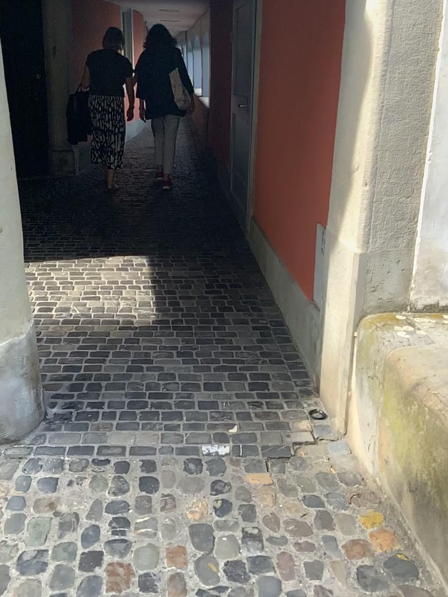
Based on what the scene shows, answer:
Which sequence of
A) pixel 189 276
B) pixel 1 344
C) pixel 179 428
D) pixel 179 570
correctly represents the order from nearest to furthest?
pixel 179 570, pixel 1 344, pixel 179 428, pixel 189 276

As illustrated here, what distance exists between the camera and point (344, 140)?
9.33ft

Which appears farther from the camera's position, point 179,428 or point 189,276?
point 189,276

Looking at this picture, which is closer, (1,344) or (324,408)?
(1,344)

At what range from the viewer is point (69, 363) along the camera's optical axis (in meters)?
3.36

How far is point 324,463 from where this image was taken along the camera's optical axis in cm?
265

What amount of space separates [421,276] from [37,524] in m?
1.65

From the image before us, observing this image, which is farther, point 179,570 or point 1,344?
point 1,344

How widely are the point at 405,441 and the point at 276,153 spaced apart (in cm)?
263

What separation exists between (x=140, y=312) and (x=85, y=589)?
2.20 meters

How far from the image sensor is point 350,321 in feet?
8.74

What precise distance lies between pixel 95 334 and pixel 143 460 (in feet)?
4.01

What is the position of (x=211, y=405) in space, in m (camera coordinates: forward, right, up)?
(3.05, -0.05, -0.48)

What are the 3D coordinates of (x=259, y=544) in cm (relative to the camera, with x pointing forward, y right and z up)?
(220, 12, -80)

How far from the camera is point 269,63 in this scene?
14.9 feet

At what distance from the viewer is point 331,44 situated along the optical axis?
304 cm

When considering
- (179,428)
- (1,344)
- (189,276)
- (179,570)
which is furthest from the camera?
(189,276)

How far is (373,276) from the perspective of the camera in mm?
2610

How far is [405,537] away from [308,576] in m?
0.35

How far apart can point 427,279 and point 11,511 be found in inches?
68.2

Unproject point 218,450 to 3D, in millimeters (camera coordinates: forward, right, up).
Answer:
(2713, -23, -606)

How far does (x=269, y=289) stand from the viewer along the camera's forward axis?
14.6ft

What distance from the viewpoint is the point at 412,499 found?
7.04 ft
